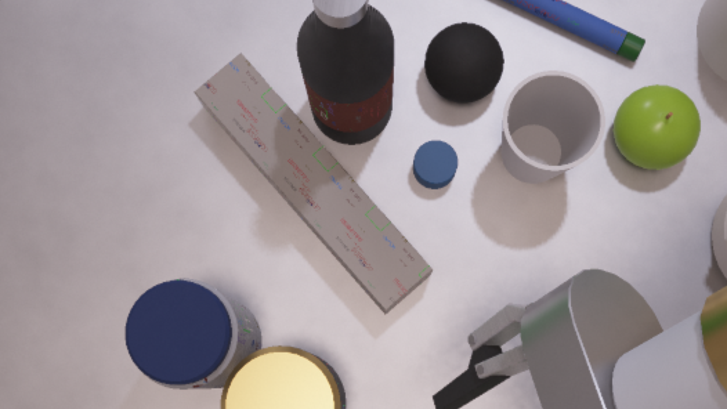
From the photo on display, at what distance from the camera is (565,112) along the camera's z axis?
73.3 centimetres

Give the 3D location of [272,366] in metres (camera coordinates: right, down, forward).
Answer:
(-0.055, 0.099, 0.645)

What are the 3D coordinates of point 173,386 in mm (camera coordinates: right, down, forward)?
(-112, 107, 620)

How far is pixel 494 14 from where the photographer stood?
0.795 m

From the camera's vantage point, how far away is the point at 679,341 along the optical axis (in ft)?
1.261

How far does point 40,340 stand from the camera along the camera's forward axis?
2.492ft

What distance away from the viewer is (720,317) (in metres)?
0.369

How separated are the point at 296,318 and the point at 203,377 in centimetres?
15.6

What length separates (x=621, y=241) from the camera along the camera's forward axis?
0.764 metres

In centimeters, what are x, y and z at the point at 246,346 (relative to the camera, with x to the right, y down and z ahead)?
(-7.4, 9.0, 67.0)

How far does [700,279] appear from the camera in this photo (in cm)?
75.9

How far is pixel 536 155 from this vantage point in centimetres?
77.2

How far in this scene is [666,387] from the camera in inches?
15.02
